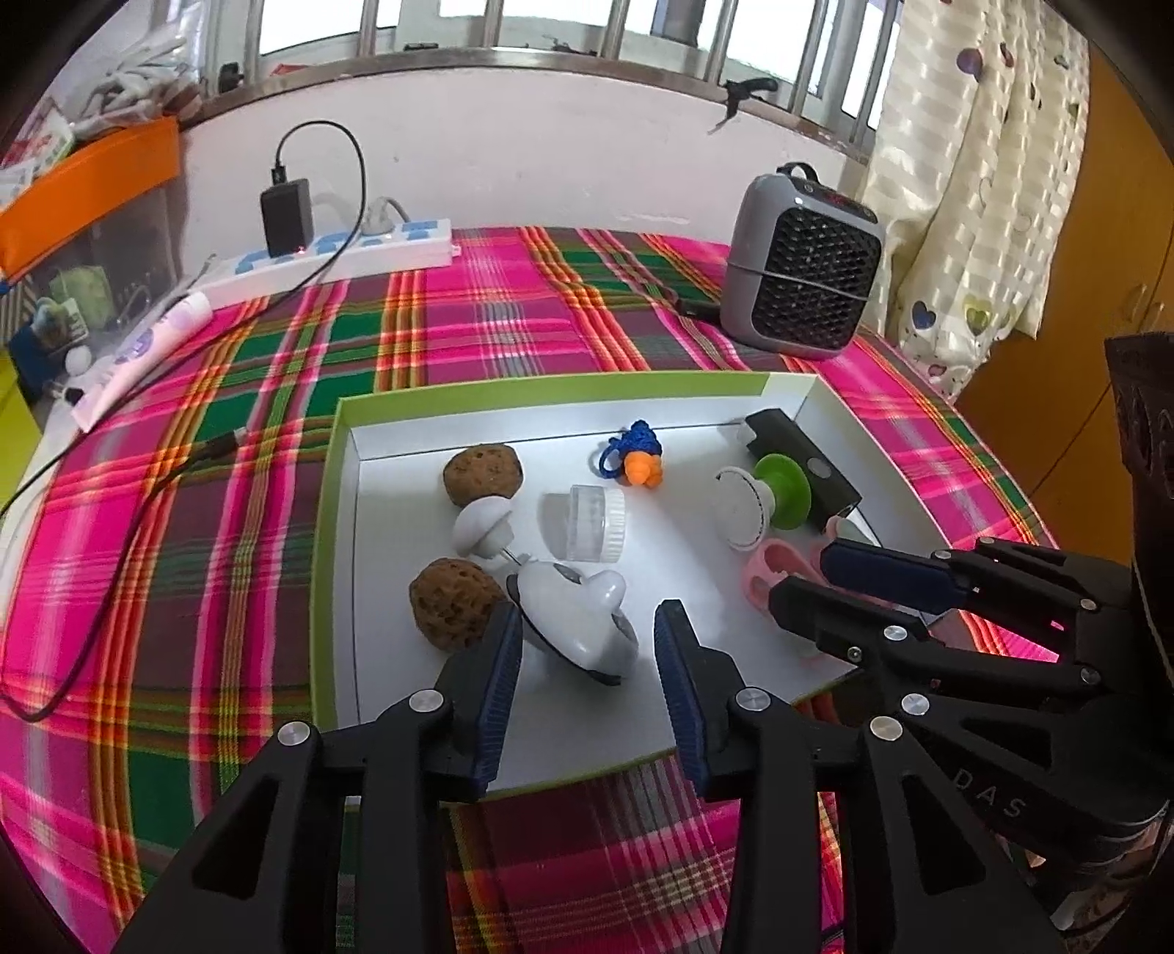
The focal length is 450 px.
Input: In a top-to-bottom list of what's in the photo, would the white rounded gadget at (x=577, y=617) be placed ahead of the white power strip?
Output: no
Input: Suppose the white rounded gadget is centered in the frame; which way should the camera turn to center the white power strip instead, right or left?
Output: left
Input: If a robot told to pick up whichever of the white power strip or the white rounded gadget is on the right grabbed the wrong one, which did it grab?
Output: the white power strip
